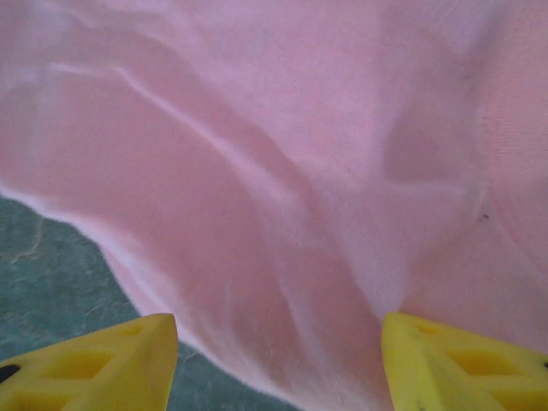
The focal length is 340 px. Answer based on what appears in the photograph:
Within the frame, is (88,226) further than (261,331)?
Yes

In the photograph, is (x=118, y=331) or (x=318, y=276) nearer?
(x=118, y=331)

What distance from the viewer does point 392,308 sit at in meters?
0.106

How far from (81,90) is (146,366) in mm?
140

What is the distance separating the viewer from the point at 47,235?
0.563 feet

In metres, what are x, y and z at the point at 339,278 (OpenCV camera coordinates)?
(0.021, 0.026, 0.114)

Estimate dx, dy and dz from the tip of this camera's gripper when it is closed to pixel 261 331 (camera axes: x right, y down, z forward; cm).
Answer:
(-0.6, 1.1, 2.6)

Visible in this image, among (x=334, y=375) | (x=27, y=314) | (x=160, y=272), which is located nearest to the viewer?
(x=334, y=375)

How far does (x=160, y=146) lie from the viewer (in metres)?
0.144

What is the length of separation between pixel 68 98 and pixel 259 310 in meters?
0.137

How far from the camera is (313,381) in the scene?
0.111 m

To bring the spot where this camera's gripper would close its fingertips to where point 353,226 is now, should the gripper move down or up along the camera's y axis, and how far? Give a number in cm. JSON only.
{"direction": "up", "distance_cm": 2.7}

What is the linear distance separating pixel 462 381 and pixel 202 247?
0.322ft

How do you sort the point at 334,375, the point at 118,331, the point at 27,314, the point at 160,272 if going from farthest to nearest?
1. the point at 27,314
2. the point at 160,272
3. the point at 334,375
4. the point at 118,331

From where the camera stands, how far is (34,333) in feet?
0.562

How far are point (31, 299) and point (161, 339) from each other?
136 mm

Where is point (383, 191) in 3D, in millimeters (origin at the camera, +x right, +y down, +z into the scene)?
(35, -4, 110)

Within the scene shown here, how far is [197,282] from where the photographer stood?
0.129m

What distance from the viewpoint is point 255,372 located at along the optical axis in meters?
0.117

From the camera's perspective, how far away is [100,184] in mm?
150

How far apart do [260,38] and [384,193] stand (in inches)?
2.88

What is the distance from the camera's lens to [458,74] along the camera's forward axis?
0.104m

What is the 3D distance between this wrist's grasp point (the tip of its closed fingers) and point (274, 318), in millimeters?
26

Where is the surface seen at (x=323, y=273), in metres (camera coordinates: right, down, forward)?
(0.016, 0.024, 0.116)

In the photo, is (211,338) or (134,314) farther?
(134,314)

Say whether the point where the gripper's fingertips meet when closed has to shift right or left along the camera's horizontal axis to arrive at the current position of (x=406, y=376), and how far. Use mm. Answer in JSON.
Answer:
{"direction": "right", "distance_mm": 30}

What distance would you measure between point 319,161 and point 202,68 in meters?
0.064
